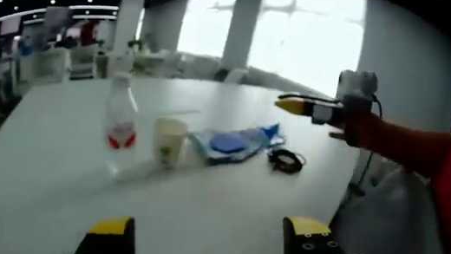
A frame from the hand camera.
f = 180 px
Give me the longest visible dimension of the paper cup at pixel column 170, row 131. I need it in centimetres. 9.1 cm.
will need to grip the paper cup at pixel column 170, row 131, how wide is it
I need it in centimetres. 5.2 cm.
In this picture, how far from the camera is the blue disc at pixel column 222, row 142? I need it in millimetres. 473 mm.
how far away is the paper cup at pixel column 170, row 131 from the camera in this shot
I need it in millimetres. 353 mm.
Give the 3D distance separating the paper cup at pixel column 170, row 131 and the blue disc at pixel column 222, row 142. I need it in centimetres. 16.5 cm.
